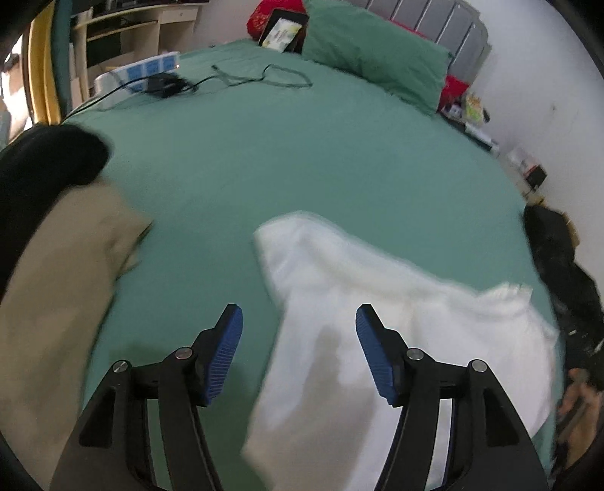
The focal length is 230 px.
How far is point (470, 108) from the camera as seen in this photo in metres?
0.777

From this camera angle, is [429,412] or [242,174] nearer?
[429,412]

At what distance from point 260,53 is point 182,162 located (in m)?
0.718

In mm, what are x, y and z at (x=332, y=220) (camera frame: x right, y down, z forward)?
(31, -25, 225)

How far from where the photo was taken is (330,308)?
0.170m

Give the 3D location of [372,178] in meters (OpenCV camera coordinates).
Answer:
(0.097, -0.091, 0.292)

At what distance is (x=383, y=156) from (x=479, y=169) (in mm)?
522

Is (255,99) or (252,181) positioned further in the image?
(255,99)

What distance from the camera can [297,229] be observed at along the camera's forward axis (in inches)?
7.79

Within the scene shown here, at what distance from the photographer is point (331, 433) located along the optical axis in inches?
4.59

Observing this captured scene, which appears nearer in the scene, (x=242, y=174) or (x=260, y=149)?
(x=242, y=174)

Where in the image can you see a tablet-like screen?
(281,31)

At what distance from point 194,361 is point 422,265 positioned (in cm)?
23.4

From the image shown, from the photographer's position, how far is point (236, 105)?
1.042ft

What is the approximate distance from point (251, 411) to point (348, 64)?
1.012m

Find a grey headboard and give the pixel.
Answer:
(435, 23)

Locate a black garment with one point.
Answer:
(41, 162)

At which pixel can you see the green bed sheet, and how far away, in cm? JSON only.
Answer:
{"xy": [284, 159], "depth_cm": 26.1}

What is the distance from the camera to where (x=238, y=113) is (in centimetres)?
30.2

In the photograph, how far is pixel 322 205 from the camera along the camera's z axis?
23.4 cm

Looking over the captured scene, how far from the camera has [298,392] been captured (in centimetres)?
13.0
